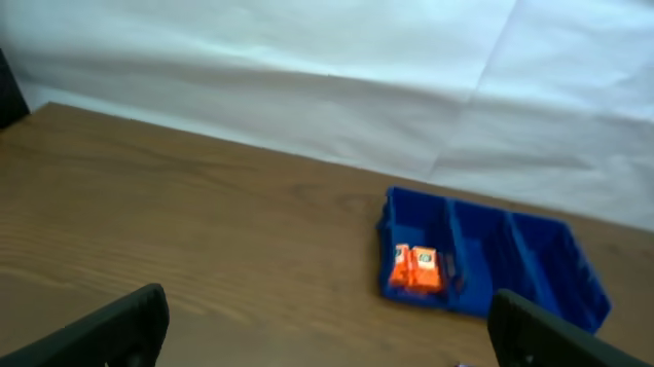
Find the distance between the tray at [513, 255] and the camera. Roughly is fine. Approximately 20 inches.
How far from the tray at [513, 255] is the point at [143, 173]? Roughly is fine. It's about 24 inches.
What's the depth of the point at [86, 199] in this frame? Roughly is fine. Roughly 20 inches.
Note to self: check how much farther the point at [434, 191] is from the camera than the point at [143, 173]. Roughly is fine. About 4 inches.
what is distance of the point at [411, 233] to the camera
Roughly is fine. That's 23 inches.
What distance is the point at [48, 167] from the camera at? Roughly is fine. It's 21 inches away.
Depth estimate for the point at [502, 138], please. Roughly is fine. I'd estimate 23 inches.
